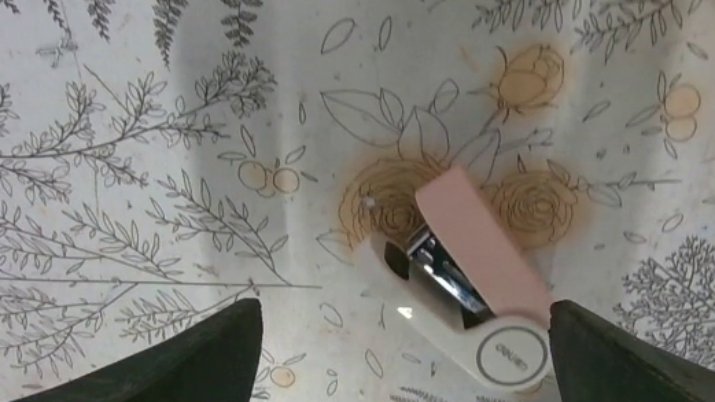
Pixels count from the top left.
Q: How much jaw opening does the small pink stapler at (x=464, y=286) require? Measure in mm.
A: roughly 37 millimetres
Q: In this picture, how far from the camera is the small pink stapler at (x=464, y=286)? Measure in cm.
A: roughly 15.7 centimetres
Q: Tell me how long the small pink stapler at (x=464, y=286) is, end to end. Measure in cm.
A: roughly 5.9 centimetres
